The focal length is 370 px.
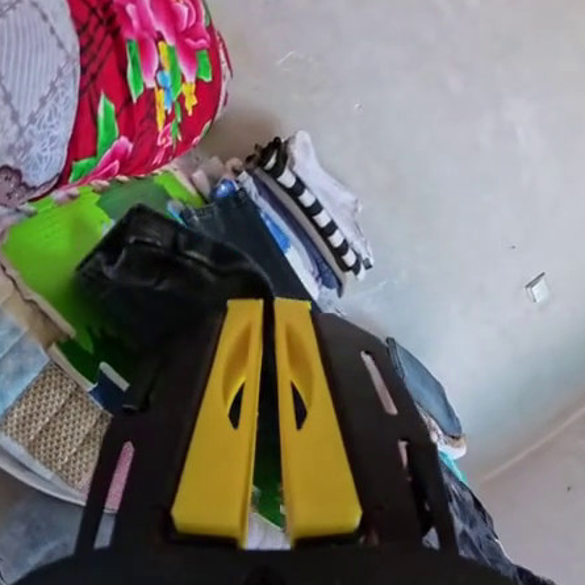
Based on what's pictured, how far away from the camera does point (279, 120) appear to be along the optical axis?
1224 mm

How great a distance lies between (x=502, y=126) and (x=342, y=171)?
682mm

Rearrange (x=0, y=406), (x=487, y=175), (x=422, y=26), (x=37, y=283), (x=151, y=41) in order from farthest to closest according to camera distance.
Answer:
(x=487, y=175), (x=422, y=26), (x=151, y=41), (x=37, y=283), (x=0, y=406)

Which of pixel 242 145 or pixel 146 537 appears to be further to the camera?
pixel 242 145

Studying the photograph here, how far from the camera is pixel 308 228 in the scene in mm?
1017

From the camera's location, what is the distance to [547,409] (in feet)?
6.397

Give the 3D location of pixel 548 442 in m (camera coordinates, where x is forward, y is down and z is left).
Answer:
(2.038, 0.999, -1.733)

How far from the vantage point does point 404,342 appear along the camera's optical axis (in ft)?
5.399

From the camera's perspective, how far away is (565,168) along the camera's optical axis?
131.3 cm

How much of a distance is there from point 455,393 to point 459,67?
1.526 metres

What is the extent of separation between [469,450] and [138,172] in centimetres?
231.4

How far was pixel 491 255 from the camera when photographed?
4.867 ft

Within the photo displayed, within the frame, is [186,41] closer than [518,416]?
Yes

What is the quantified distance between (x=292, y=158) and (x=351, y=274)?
393 mm

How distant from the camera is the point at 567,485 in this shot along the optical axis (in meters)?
1.744

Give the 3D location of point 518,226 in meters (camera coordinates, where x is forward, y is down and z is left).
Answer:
(1.427, -0.282, -0.981)

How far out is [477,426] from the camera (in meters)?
1.942

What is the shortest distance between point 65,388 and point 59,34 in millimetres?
326

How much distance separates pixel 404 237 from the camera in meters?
1.436

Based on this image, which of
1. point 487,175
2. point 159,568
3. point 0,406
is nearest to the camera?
point 159,568

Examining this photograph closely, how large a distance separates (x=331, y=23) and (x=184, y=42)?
2.106 ft

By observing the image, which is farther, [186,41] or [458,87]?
[458,87]

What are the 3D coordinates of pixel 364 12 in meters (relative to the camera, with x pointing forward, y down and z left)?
(1.056, -0.963, -0.259)
